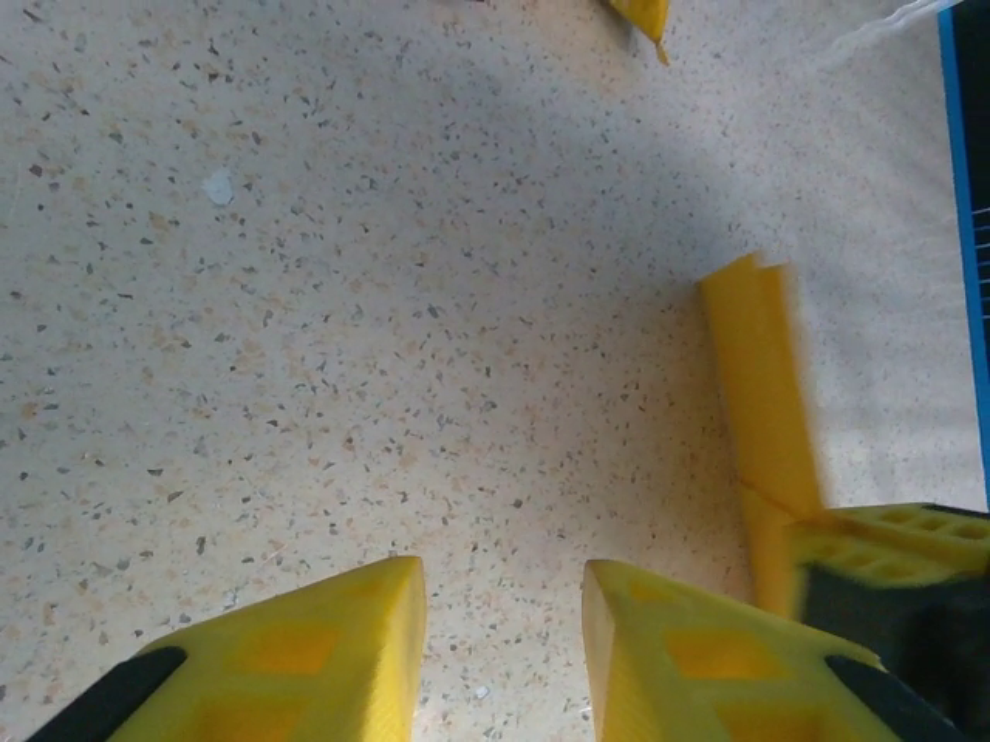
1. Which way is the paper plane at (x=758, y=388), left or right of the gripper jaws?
Right
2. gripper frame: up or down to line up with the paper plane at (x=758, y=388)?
Down
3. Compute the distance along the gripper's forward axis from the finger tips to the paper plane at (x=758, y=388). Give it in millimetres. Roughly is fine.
176 millimeters
